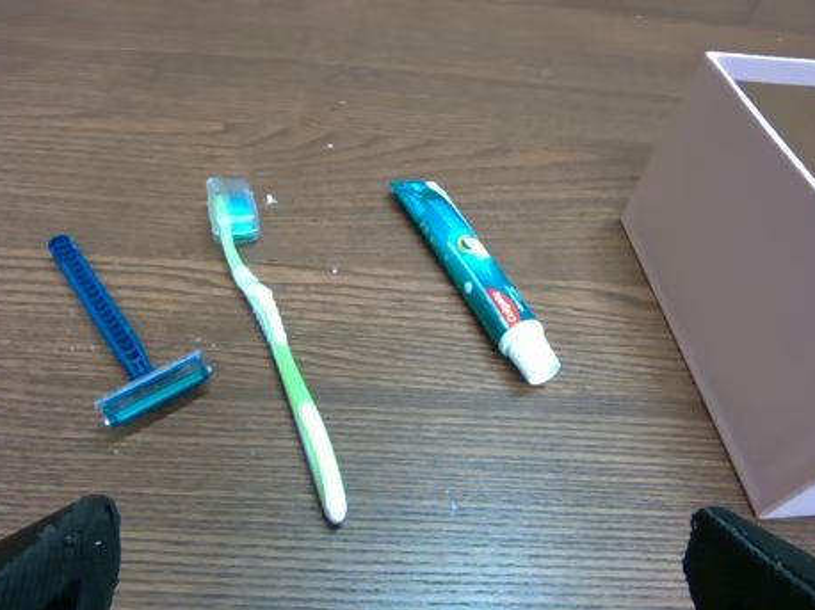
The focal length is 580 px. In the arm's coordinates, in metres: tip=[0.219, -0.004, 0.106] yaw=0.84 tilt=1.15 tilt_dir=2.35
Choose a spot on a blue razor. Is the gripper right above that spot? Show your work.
Blue razor: pixel (159, 385)
Spot straight below the gripper: below the image
Gap right in the image: about -0.085 m
Gap up in the image: about 0.092 m
Image right, in the arm's axes = (cos(yaw), sin(yaw)) = (cos(0.84), sin(0.84)) = (0.667, 0.745)
Image up, in the arm's axes = (-sin(yaw), cos(yaw)) = (-0.745, 0.667)
Move = gap right * image right + gap up * image up = -0.085 * (0.667, 0.745) + 0.092 * (-0.745, 0.667) = (-0.125, -0.002) m
New position = tip + move = (0.219, -0.004) + (-0.125, -0.002) = (0.094, -0.006) m
Distance to move = sqrt((-0.125)^2 + (-0.002)^2) = 0.125 m
Lined up (within 0.02 m)? 0.125 >= 0.02, so no
